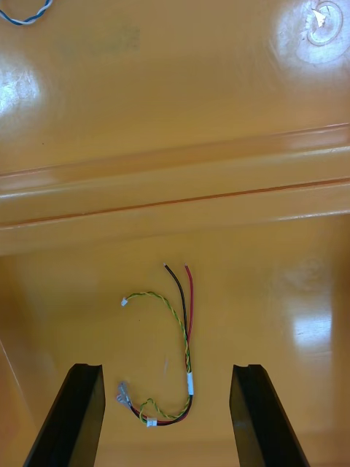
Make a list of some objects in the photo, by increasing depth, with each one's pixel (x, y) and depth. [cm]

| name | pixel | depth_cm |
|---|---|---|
| blue white twisted wire | [32, 20] | 16.4 |
| multicolored wire harness | [123, 397] | 25.3 |

